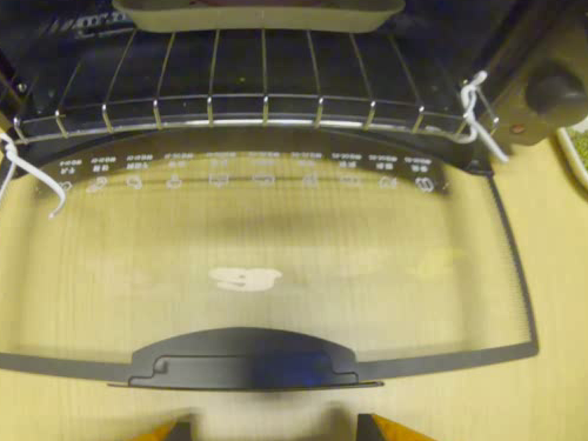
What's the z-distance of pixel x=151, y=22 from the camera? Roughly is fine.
0.17m

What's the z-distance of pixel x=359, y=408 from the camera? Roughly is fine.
0.16m

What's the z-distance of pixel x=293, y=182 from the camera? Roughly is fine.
0.21m

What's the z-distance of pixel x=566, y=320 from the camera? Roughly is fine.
0.19m

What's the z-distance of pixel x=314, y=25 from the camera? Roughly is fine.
0.18m

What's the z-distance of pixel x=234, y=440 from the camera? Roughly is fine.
0.15m

